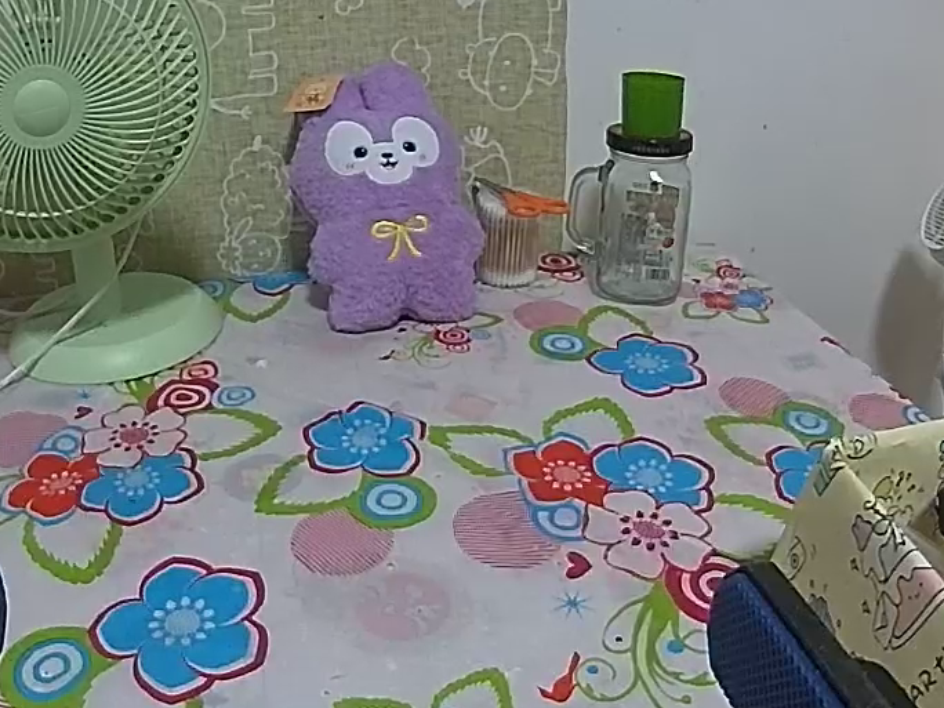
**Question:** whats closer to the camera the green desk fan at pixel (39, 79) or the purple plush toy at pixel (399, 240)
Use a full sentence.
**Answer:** Of the green desk fan at pixel (39, 79) and the purple plush toy at pixel (399, 240), the camera is closer to the green desk fan.

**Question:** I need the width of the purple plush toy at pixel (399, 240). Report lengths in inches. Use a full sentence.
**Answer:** The physical width of the purple plush toy at pixel (399, 240) comes out to 4.8 in.

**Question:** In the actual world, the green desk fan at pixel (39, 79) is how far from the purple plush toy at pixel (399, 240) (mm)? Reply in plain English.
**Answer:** Straight-line distance, the green desk fan at pixel (39, 79) to the purple plush toy at pixel (399, 240): 296 mm.

